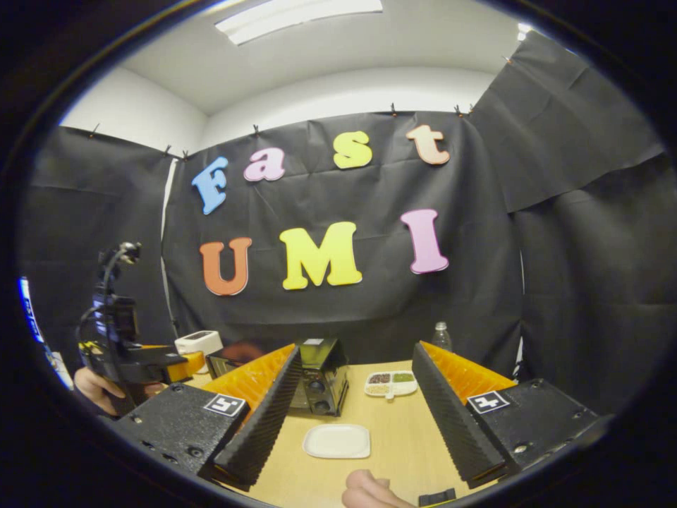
depth to the spot at (407, 141) ... 100.6 cm.
depth to the spot at (247, 178) ... 106.3 cm.
depth to the spot at (407, 362) ... 74.5 cm.
depth to the spot at (251, 248) ... 101.5 cm.
depth to the spot at (465, 125) ... 96.2 cm.
depth to the spot at (243, 257) ... 100.8 cm.
